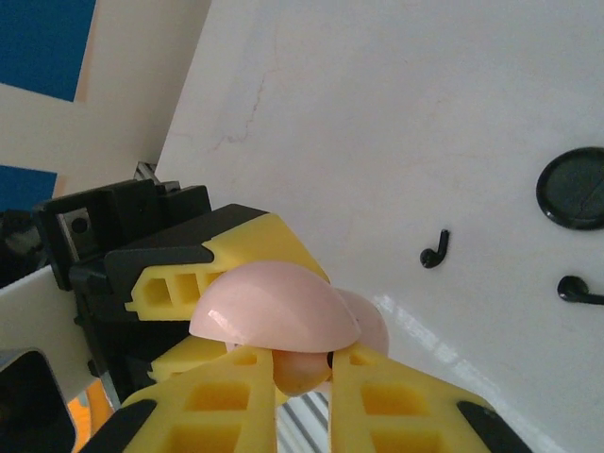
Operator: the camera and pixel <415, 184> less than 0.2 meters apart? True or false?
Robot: False.
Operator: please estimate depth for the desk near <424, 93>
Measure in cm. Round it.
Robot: 30 centimeters.
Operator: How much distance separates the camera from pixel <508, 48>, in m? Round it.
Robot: 0.26 meters.
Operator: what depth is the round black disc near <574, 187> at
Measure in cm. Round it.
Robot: 21 centimeters.
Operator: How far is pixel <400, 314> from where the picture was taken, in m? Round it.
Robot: 0.31 meters.
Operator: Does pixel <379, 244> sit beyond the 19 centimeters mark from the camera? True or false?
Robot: True.
